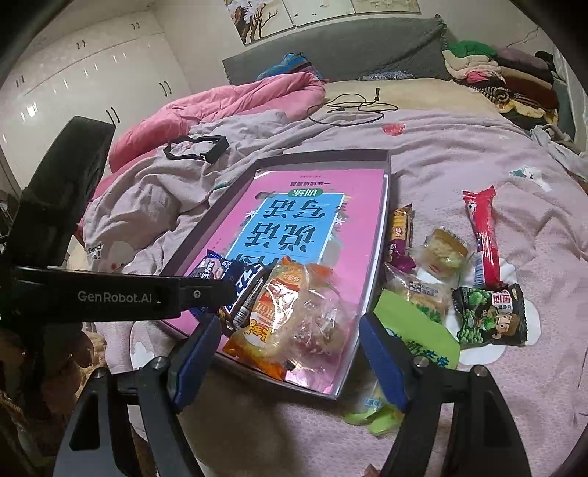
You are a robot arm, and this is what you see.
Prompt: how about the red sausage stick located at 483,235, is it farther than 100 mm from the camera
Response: Yes

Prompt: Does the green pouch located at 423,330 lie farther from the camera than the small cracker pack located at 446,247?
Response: No

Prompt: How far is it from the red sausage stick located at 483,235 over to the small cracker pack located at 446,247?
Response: 4.1 cm

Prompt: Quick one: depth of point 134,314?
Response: 7.4 cm

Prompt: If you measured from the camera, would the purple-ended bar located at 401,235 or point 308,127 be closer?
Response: The purple-ended bar located at 401,235

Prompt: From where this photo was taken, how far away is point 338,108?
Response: 65.1 cm

